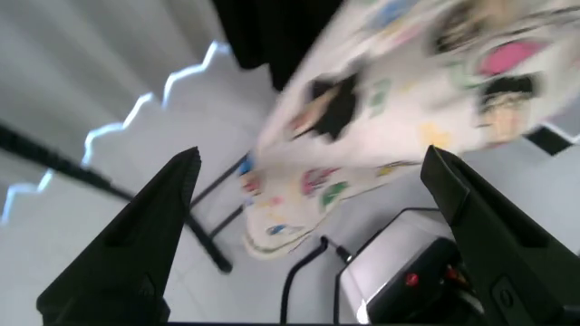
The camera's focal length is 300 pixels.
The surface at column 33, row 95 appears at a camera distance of 101.3 centimeters.
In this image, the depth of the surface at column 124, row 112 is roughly 128.0 centimeters.
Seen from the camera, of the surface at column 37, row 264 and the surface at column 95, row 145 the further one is the surface at column 95, row 145.
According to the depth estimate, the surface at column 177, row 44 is 124.7 centimeters from the camera.
